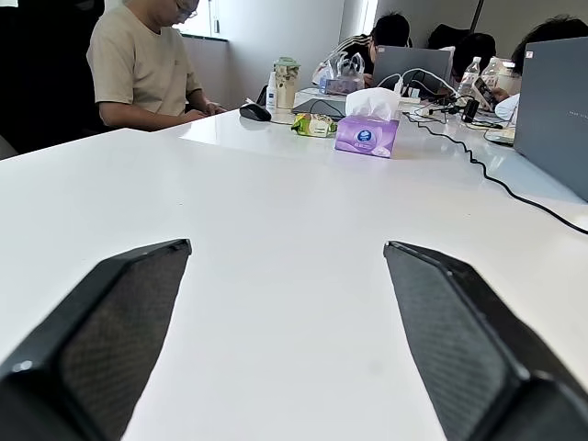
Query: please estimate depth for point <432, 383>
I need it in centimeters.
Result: 6.9
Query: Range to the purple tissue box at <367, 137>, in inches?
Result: 22.3
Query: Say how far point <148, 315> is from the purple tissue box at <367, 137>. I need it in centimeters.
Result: 57.2
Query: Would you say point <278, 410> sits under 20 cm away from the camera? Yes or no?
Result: Yes
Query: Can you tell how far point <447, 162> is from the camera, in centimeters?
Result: 58.0
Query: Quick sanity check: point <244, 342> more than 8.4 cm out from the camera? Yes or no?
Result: Yes
